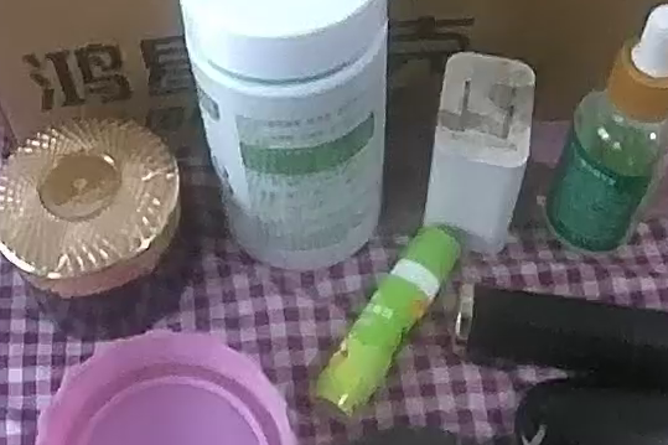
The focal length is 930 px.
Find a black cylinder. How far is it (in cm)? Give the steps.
Location: (588, 332)
Endpoints: (578, 376), (590, 298)
Size in the image = sqrt((590 - 578)^2 + (376 - 298)^2) = 79 px
Real size ≈ 2.5 cm
Distance = focal length * real size / size in the image = 930 * 2.5 / 79 = 29.4 cm
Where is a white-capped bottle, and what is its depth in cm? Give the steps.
Location: (290, 84)
Endpoints: (196, 86), (387, 86)
Size in the image = 387 - 196 = 191 px
Real size ≈ 5.3 cm
Distance = focal length * real size / size in the image = 930 * 5.3 / 191 = 25.8 cm
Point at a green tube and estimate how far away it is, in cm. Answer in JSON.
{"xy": [389, 316], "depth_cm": 29.6}
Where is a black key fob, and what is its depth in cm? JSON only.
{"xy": [625, 434], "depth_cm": 27.0}
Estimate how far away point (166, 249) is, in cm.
28.8
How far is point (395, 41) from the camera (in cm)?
30.3
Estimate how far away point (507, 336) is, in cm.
28.6
